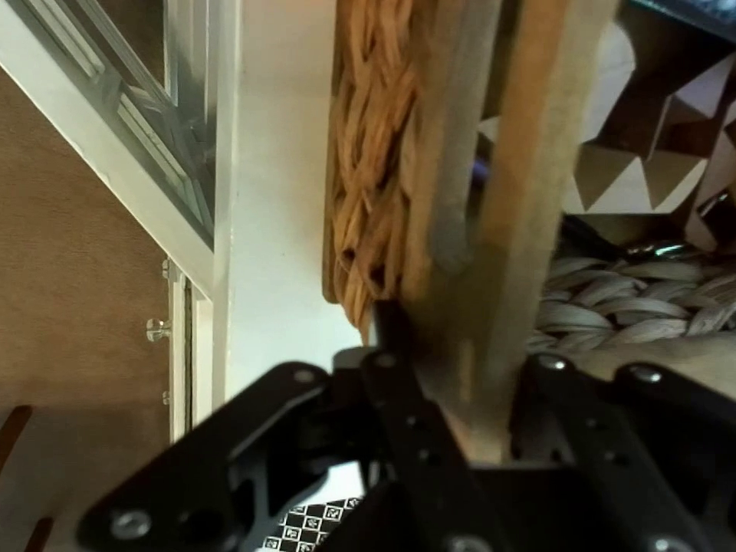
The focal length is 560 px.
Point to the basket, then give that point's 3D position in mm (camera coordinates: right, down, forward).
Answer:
[522, 153], at (29, -23, 108)

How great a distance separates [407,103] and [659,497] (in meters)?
0.103

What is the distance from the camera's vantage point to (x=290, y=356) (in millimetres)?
320

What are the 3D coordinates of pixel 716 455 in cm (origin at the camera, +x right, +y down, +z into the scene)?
(6.3, 3.3, 10.7)

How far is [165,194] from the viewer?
364mm

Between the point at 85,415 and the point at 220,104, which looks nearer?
the point at 220,104

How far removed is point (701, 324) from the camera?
0.739 ft

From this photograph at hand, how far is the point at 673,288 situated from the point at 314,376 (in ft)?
0.629

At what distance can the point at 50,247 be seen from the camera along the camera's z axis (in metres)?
1.260

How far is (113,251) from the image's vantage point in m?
1.314

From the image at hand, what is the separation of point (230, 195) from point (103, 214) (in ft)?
3.761

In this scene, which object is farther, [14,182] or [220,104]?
[14,182]

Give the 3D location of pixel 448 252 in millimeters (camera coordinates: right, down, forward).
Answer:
(19, -6, 136)

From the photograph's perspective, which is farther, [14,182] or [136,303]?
[136,303]

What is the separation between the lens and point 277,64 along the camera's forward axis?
0.252 metres

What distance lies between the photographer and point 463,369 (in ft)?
0.435

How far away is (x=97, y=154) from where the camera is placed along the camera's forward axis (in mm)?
336

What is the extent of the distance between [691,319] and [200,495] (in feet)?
0.687
